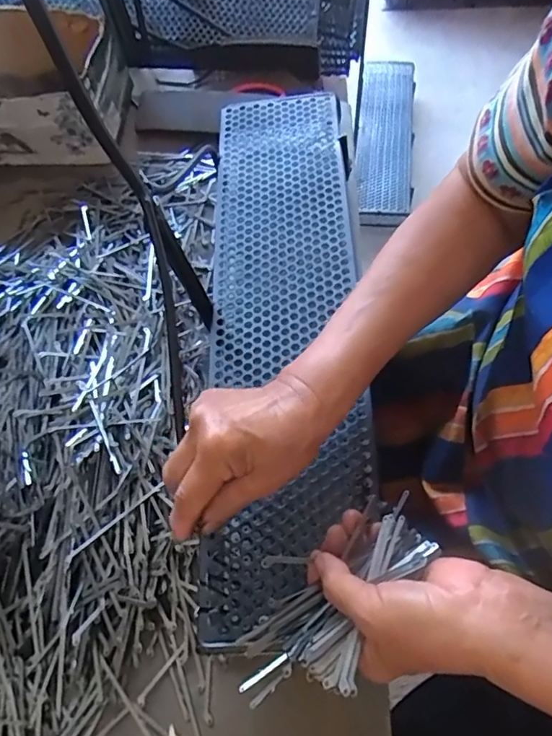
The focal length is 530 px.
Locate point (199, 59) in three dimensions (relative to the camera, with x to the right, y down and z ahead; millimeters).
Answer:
(-118, -476, 815)

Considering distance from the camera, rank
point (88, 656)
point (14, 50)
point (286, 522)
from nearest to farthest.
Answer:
point (286, 522) → point (88, 656) → point (14, 50)

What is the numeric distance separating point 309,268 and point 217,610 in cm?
32.0

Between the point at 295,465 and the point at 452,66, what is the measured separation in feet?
5.751

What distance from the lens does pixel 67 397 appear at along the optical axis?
527 millimetres

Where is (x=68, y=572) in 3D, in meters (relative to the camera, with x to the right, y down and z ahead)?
(-0.175, 0.173, 0.446)

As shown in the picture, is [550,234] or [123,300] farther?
[123,300]

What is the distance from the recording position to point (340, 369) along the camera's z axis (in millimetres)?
361

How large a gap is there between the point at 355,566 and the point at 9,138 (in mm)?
702

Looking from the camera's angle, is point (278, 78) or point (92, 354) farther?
point (278, 78)

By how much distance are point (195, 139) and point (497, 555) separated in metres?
0.639

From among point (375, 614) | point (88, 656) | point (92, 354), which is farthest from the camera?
point (92, 354)

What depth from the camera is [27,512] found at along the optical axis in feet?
1.548

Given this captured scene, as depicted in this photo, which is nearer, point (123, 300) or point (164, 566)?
point (164, 566)

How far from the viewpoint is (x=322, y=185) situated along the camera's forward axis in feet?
1.886

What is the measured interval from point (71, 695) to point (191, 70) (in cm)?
82.0

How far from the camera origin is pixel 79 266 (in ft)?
2.006

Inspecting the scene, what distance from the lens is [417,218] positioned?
38.9 cm

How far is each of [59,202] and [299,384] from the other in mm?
522

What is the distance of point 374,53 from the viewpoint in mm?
1748

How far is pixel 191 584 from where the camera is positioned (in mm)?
464

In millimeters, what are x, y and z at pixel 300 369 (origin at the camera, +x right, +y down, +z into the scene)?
(18, 1, 374)

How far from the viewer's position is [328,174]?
580mm
